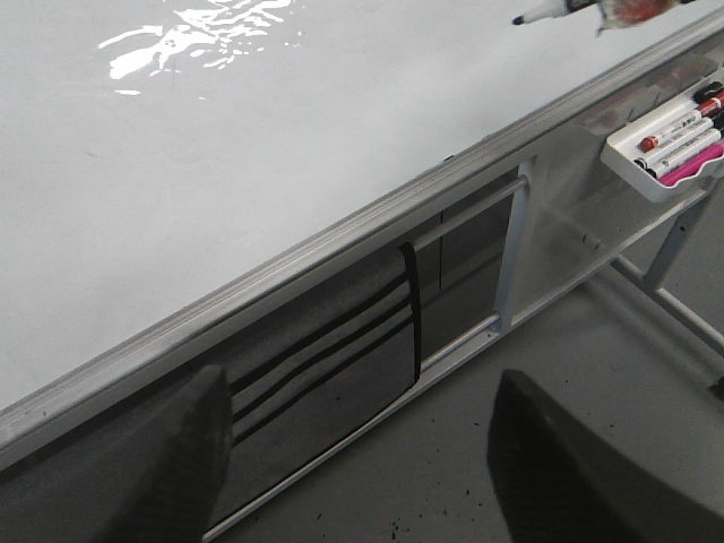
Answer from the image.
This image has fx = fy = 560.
### Point (556, 180) closer than 260 mm to the lens?
Nope.

### Point (451, 33) closer than 900 mm to the lens?
Yep.

### Point (74, 289) closer than 770 mm to the lens?
Yep.

### Point (187, 119) closer than 800 mm to the lens?
Yep.

### Point (339, 212) closer than 270 mm to the lens?
Nope.

### Point (87, 347) closer than 800 mm to the lens?
Yep.

